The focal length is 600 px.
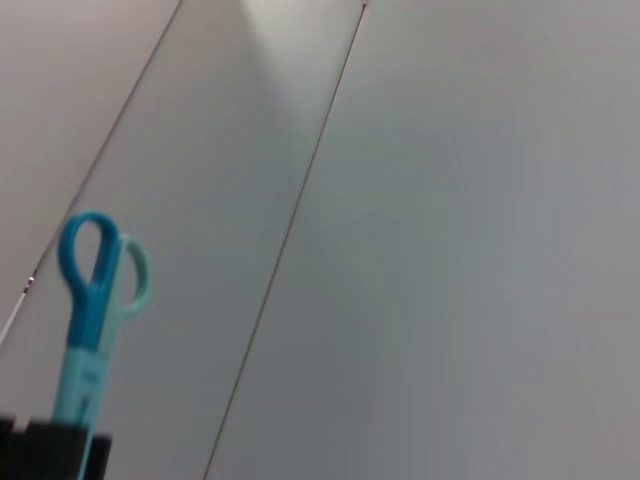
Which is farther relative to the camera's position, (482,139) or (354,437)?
(482,139)

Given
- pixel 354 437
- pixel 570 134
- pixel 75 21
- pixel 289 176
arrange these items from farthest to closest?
pixel 75 21, pixel 289 176, pixel 570 134, pixel 354 437

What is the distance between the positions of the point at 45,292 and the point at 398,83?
0.54 meters

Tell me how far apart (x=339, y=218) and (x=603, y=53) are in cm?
32.2

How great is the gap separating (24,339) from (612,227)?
0.71 m

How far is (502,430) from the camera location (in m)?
0.49

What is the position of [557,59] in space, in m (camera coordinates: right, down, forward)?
(0.246, -0.194, 0.652)

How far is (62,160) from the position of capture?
0.88 metres

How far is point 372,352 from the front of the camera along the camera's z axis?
0.57 m

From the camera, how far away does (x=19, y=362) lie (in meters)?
0.78

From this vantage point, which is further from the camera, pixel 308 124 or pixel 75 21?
pixel 75 21

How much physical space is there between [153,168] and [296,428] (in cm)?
45.9

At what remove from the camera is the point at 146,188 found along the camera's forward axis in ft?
2.76

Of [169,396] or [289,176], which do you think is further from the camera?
[289,176]

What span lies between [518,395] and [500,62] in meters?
0.38

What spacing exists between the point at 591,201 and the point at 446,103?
0.20 metres

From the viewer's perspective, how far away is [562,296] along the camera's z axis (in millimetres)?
524

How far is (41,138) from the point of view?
85.1 cm

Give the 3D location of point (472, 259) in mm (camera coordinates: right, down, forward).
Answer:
(138, 17, 575)

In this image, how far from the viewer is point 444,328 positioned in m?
0.55

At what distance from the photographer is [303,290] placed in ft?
2.09

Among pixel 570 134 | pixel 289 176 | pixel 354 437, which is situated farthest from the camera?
pixel 289 176

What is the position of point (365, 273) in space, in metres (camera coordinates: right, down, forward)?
(0.039, 0.033, 0.615)
